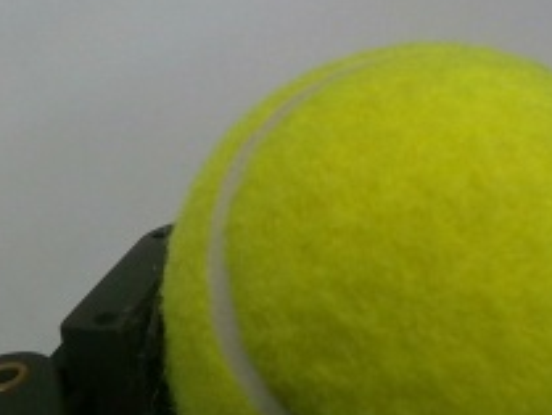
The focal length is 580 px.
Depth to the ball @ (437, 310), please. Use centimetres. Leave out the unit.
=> 3.9
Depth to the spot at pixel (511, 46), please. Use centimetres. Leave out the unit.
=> 31.1
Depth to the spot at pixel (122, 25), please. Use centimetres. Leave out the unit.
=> 28.0
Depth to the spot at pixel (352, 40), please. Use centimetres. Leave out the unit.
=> 29.6
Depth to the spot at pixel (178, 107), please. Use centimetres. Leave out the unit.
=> 26.7
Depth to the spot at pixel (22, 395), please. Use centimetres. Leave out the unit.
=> 6.7
